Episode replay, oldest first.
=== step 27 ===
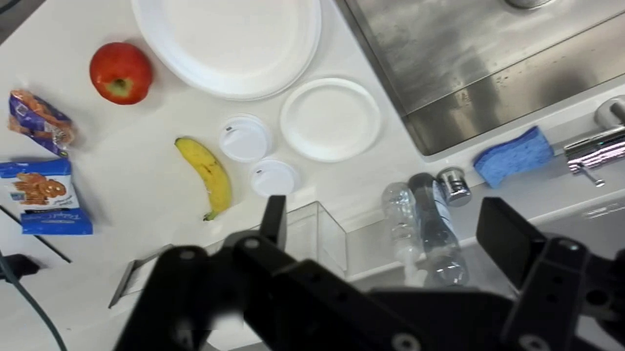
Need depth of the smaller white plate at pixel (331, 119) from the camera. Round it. 54 cm
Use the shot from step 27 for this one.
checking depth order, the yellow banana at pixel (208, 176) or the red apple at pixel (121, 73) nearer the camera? the red apple
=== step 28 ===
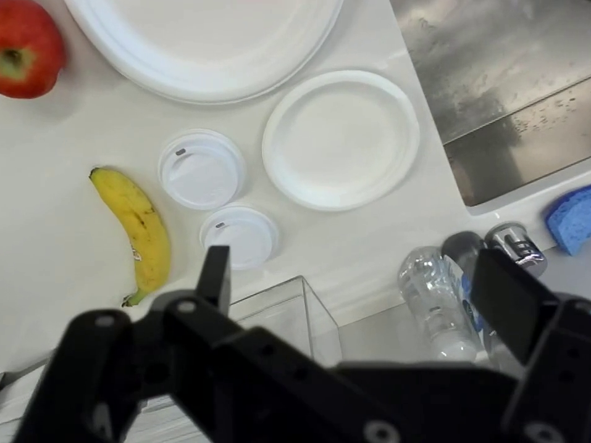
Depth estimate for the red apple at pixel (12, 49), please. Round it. 32 cm
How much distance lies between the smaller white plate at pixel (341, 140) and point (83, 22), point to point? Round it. 25 cm
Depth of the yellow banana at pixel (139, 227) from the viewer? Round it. 46 cm
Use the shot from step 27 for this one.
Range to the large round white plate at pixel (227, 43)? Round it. 46 cm
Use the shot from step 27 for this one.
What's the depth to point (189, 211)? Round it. 68 cm
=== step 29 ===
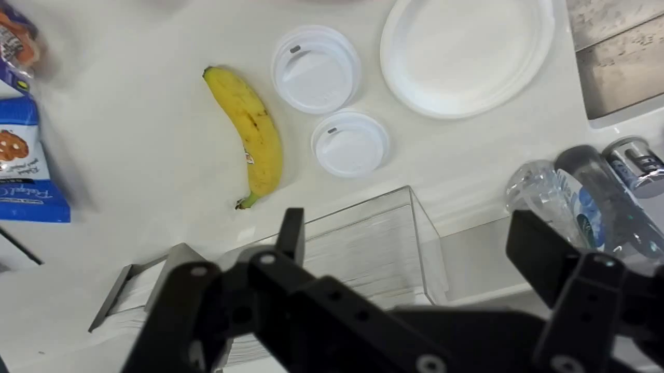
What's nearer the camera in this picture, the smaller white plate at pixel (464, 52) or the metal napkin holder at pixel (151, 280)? the smaller white plate
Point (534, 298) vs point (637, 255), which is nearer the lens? point (637, 255)
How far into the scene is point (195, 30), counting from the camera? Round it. 35 cm
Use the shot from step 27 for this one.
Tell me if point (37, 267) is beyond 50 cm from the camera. yes
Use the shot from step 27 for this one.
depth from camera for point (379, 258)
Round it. 64 cm
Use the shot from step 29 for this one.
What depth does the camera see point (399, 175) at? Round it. 46 cm
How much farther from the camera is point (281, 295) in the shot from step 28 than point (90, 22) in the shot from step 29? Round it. 19 cm
